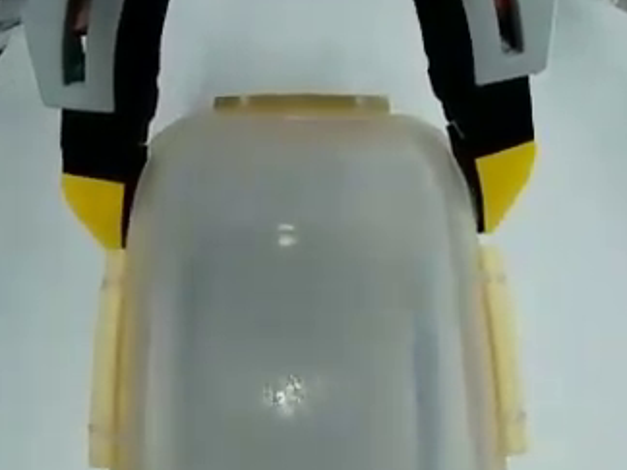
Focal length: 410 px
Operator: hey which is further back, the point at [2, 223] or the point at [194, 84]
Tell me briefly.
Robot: Looks like the point at [194, 84].
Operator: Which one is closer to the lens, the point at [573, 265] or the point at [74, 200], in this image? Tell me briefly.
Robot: The point at [74, 200], it seems.
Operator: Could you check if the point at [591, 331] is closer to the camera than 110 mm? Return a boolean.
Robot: false
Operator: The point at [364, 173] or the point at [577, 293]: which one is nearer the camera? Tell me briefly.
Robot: The point at [364, 173] is in front.
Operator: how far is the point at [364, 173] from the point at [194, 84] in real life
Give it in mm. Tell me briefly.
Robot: 164 mm or so.
